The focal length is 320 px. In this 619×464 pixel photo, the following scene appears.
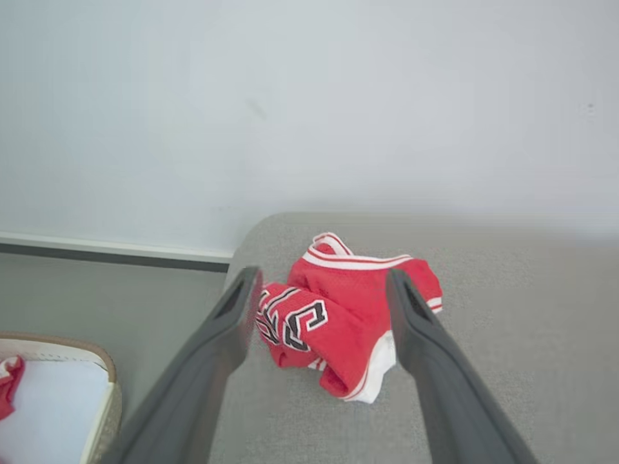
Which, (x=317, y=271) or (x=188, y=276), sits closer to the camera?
(x=317, y=271)

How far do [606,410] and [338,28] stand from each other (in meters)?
0.552

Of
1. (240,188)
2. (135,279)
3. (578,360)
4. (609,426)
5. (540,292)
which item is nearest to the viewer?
(609,426)

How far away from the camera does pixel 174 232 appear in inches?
27.81

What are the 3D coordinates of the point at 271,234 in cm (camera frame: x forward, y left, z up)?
(45.9, 5.5, -0.4)

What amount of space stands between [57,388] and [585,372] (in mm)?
751

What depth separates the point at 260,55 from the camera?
0.453 m

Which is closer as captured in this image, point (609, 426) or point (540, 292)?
point (609, 426)

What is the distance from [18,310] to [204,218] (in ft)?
1.406

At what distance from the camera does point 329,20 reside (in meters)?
0.420

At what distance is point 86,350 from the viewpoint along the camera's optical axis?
0.499 m

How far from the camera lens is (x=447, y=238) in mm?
459

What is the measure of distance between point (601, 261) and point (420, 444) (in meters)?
0.457

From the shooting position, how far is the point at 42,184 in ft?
2.011

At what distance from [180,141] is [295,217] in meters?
0.241

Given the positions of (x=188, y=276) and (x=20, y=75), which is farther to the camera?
(x=188, y=276)

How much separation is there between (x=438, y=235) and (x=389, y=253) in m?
0.100

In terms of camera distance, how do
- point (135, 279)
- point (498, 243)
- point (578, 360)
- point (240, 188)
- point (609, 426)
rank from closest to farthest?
point (609, 426) → point (578, 360) → point (498, 243) → point (240, 188) → point (135, 279)

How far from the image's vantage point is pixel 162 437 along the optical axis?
5.5 cm

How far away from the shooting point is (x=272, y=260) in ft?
1.381

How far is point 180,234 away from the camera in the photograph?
2.326ft

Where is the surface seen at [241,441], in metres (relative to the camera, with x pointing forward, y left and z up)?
(0.277, 0.064, -0.194)

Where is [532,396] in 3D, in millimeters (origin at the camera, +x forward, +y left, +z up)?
(294, -230, -170)
